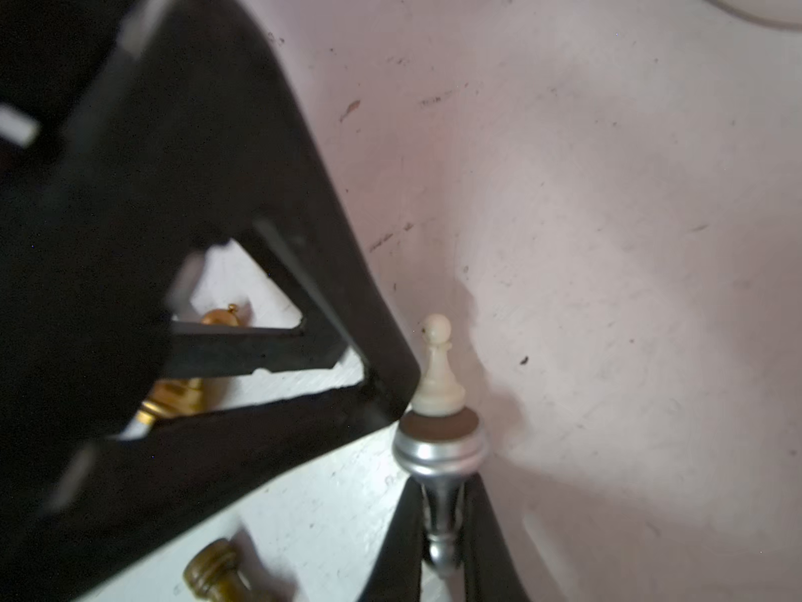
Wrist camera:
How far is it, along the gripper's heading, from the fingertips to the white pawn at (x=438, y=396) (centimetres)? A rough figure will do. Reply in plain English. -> Measured along the approach axis, the fingertips are short of the white pawn at (x=438, y=396) by 1cm.
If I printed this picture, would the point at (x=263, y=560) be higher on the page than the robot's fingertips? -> No.
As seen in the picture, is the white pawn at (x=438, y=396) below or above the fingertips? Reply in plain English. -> In the picture, the white pawn at (x=438, y=396) is above the fingertips.
